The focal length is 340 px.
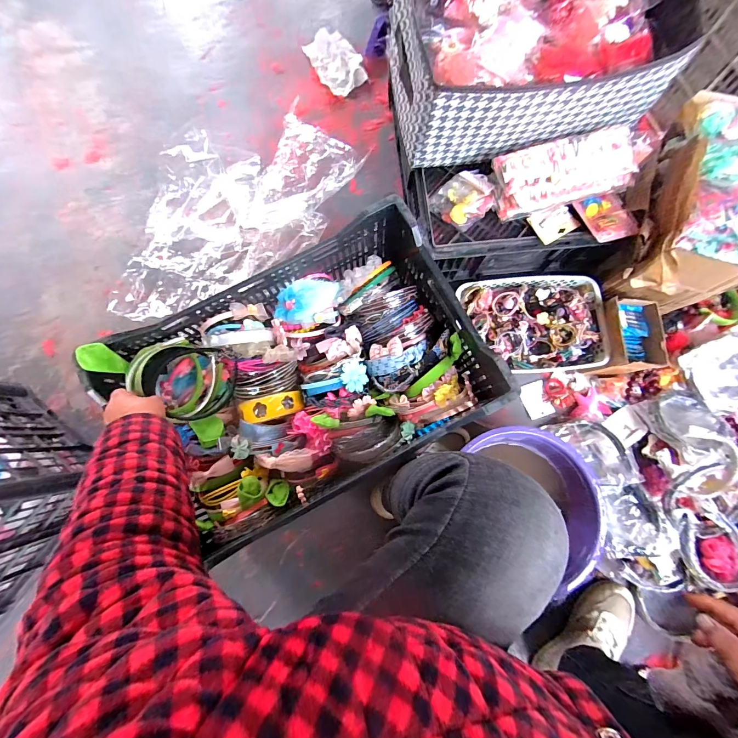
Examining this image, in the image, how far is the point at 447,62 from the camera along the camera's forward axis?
514 mm

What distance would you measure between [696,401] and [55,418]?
54.90 inches

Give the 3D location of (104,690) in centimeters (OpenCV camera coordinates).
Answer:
(-11.4, 13.8, 14.8)

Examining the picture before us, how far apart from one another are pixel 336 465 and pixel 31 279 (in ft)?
2.896

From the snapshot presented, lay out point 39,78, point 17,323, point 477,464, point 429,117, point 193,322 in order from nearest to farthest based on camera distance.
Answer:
point 477,464 < point 429,117 < point 193,322 < point 17,323 < point 39,78

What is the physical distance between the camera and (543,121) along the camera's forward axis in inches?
22.04

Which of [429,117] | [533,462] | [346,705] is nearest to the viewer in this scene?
[346,705]

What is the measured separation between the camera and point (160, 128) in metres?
0.923

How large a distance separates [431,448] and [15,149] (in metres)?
1.299

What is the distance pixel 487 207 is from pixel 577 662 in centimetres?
80.3

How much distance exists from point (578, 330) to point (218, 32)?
1.285m

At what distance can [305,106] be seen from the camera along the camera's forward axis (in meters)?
0.927

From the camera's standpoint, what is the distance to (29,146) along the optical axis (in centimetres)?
89.8

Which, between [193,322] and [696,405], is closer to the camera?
[193,322]

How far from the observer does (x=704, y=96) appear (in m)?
0.611

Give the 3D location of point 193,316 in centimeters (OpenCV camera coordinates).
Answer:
(-31.4, -9.5, 61.8)

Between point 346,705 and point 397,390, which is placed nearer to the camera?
point 346,705

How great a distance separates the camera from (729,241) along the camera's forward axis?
54.7 cm

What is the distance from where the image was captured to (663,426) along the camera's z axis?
69.4 cm

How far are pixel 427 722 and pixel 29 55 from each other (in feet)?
5.368

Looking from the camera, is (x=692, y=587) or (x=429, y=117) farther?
(x=692, y=587)

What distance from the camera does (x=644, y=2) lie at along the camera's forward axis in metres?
0.550

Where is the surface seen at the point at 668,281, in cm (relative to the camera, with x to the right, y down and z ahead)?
(52.6, -15.4, 60.7)
